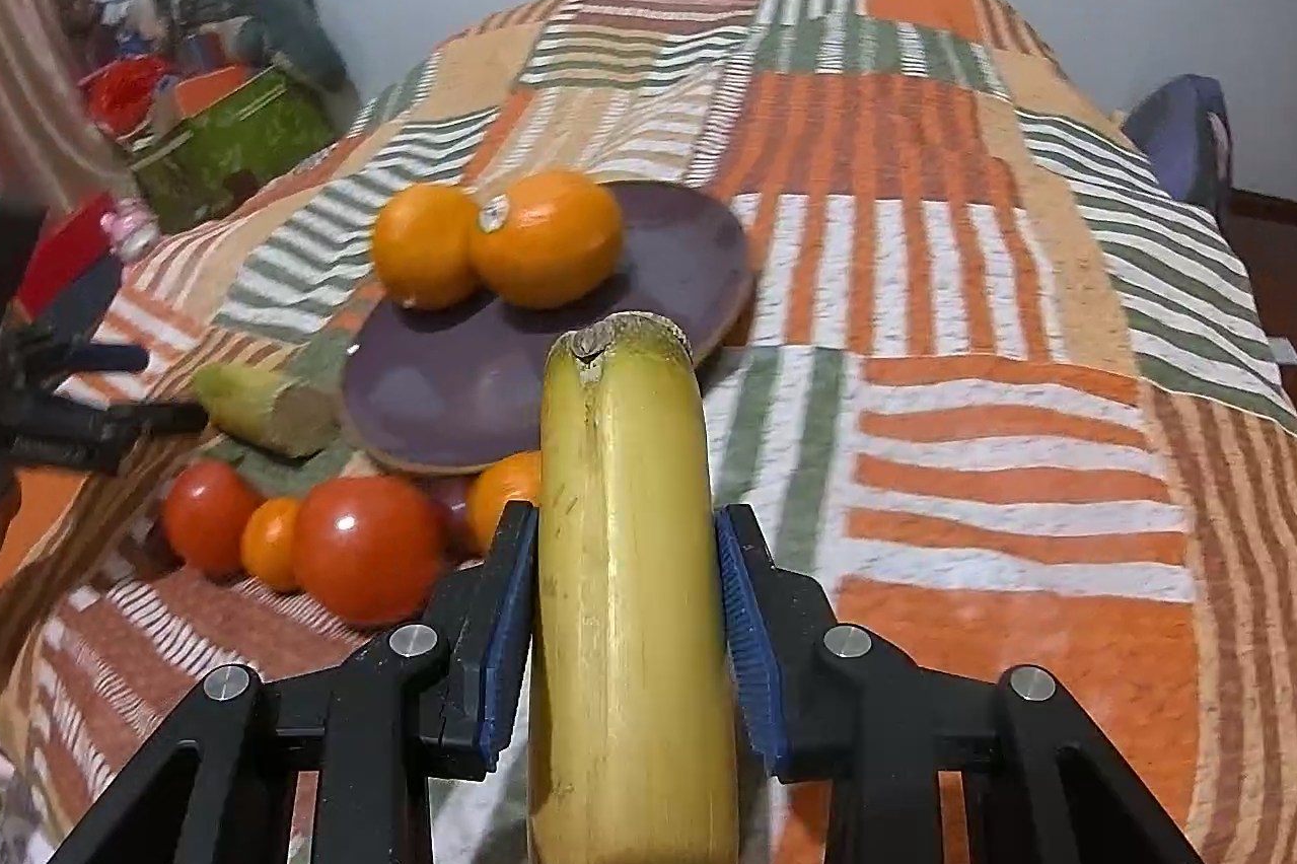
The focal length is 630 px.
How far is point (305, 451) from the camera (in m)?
0.249
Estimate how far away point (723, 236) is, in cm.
26.4
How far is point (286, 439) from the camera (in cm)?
24.2
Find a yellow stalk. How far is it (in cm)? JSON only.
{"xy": [630, 571], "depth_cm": 9.7}
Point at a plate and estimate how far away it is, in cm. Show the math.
Pixel: (693, 247)
Edges: (346, 429), (744, 230)
Size in the image = √((744 - 346)² + (429 - 230)²) = 445 px
True size ≈ 18.7 cm
Depth = focal length · true size / size in the image = 630 · 18.7 / 445 = 26.5 cm
